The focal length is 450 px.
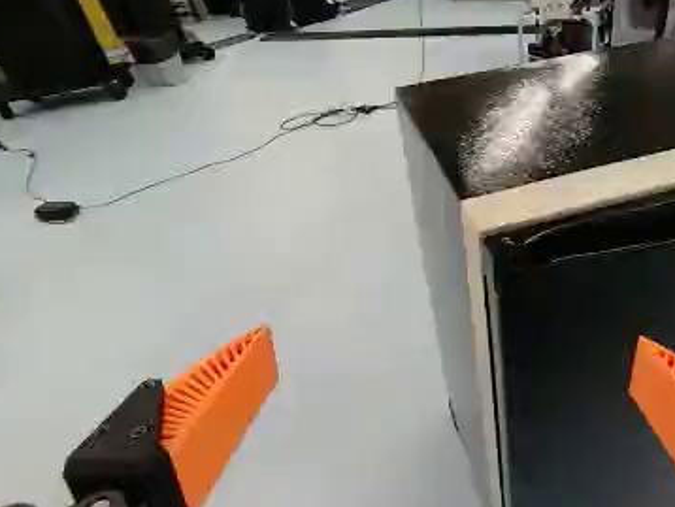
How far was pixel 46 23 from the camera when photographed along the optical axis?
344.1 centimetres

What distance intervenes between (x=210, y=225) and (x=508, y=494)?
5.455 ft

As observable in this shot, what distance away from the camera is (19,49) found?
11.568 feet

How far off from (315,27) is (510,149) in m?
5.188

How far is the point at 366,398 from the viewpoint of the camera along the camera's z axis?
1.100 metres

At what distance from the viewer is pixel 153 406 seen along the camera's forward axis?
0.141 meters

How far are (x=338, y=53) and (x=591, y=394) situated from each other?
158.55 inches

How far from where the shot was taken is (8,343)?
164.2cm

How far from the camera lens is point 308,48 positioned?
430.2 centimetres

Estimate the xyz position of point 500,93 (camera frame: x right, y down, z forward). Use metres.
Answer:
(0.209, -0.209, 0.547)

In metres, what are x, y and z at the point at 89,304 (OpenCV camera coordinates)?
(-0.771, 0.164, 1.714)

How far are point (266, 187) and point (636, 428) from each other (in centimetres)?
186.4

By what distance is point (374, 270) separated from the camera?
1487mm

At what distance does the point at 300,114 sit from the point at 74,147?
1.318 m

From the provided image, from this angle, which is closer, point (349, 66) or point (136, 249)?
point (136, 249)

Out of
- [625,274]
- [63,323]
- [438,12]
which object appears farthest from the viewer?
[438,12]

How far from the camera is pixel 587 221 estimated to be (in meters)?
0.310

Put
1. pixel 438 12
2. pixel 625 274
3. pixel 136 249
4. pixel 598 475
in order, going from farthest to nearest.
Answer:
pixel 438 12 > pixel 136 249 > pixel 598 475 > pixel 625 274

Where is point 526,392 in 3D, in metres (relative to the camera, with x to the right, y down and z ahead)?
(0.176, 0.133, 0.395)

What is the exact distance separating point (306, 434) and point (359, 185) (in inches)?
45.33

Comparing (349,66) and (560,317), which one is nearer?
(560,317)

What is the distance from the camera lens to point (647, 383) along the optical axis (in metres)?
0.146

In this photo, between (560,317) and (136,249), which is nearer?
(560,317)
